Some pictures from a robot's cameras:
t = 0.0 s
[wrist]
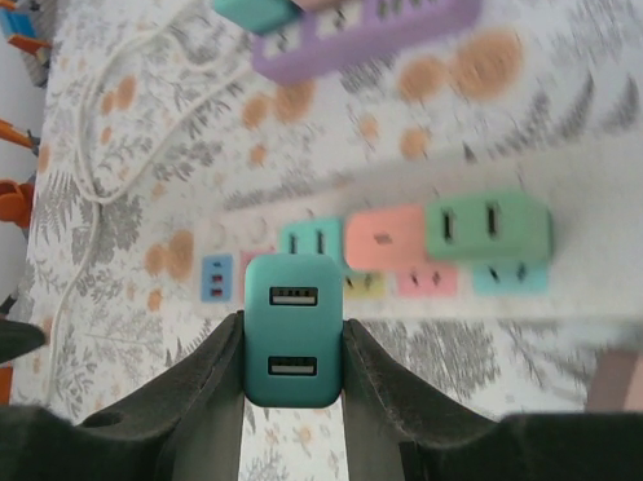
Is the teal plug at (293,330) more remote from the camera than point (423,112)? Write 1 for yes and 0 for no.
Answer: 0
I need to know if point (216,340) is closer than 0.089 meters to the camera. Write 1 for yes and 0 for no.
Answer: 0
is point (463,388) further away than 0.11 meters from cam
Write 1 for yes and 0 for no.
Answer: 1
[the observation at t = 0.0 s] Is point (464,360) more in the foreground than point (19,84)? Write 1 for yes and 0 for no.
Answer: 1
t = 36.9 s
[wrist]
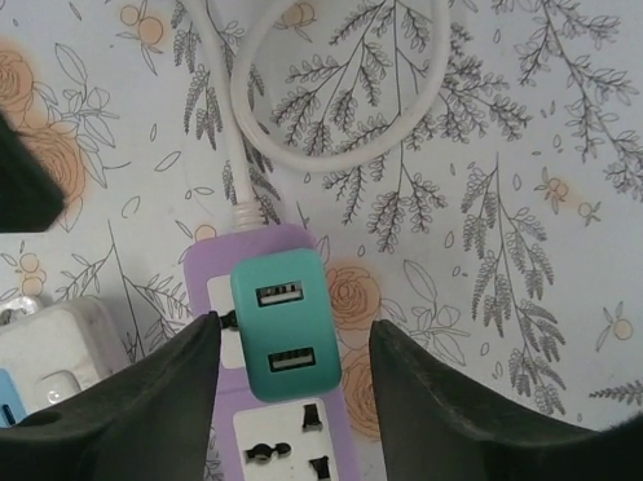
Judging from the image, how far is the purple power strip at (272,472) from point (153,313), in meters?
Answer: about 0.082 meters
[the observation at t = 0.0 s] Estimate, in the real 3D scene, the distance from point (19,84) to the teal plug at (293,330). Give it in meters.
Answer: about 0.802 meters
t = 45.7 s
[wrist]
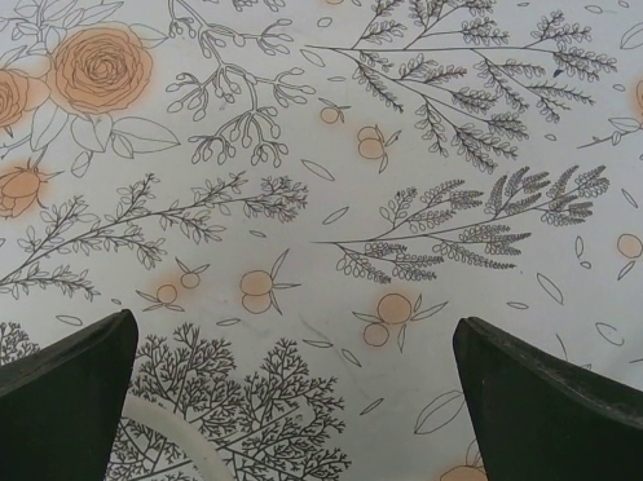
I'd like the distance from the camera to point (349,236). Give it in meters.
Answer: about 0.181 meters
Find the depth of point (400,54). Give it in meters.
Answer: about 0.205 meters
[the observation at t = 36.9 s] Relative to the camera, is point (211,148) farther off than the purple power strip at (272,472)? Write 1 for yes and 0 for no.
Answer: 1
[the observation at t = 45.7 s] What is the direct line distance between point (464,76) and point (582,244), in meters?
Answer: about 0.078 meters
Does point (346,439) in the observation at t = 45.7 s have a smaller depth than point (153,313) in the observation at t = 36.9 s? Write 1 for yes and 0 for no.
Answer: 1
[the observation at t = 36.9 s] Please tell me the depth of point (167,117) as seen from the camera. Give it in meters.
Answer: about 0.214 meters
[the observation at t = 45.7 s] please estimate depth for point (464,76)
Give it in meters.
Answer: about 0.204 meters
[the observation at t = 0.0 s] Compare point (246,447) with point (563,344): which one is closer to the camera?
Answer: point (246,447)
